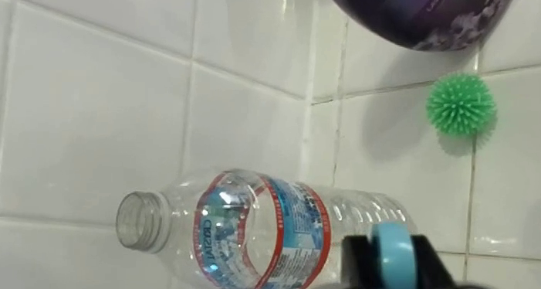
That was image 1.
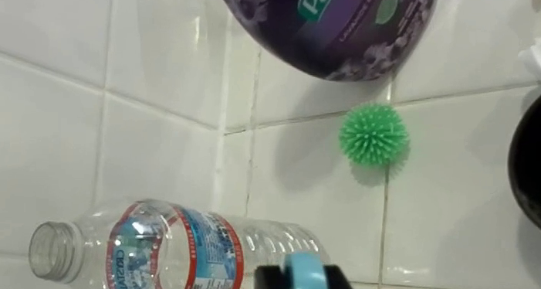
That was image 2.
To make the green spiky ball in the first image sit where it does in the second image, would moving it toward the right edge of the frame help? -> no
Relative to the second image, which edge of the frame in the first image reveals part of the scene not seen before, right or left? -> left
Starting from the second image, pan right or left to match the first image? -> left
